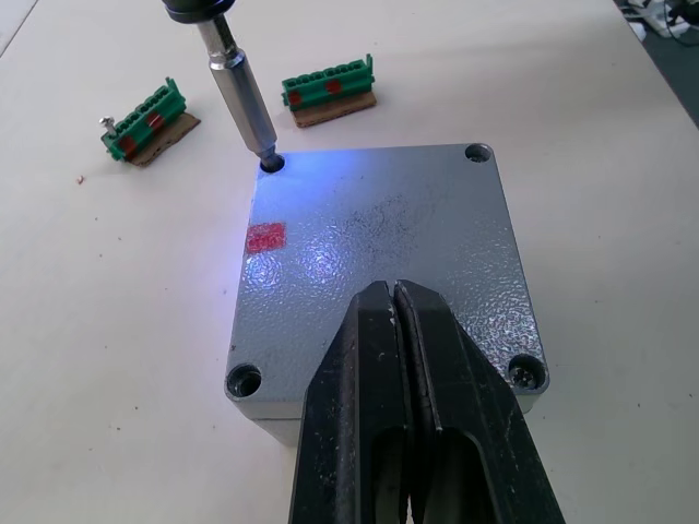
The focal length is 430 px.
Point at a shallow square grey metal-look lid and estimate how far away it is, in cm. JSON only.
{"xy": [345, 221], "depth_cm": 11.6}
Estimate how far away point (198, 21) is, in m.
0.09
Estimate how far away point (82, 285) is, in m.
0.16
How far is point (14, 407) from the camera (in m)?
0.14
